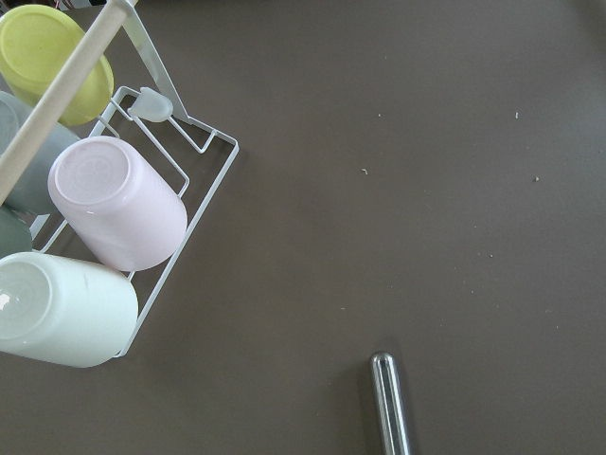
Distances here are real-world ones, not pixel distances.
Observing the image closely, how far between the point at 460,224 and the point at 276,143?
0.202 m

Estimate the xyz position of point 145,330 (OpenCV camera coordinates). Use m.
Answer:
(-0.146, 0.093, 0.407)

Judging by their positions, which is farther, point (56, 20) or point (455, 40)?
point (455, 40)

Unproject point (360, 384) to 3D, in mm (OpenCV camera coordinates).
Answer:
(52, 142, 406)

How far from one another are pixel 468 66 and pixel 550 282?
242 mm

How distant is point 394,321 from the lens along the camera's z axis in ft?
1.373

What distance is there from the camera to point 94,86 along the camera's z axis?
1.119ft

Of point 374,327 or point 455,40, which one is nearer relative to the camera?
point 374,327

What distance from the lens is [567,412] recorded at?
408 mm

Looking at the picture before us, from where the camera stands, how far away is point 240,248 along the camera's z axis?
427 mm

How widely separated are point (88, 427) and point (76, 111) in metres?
0.273

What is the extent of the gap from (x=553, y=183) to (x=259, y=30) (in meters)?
0.348

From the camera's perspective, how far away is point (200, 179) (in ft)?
1.433

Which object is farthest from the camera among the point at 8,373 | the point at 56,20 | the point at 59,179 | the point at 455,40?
the point at 455,40

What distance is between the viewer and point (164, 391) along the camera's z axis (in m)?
0.397

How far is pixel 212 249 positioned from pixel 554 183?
1.162ft

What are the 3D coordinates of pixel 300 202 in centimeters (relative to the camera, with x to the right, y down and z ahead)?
(-0.3, -2.8, 43.8)

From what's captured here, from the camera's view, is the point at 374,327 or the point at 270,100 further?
the point at 270,100

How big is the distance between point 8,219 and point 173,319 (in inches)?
6.28

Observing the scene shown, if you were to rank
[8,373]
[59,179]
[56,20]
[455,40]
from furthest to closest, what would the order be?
[455,40], [8,373], [56,20], [59,179]

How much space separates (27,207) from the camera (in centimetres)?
32.5

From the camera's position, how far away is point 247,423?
395mm

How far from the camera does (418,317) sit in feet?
1.380
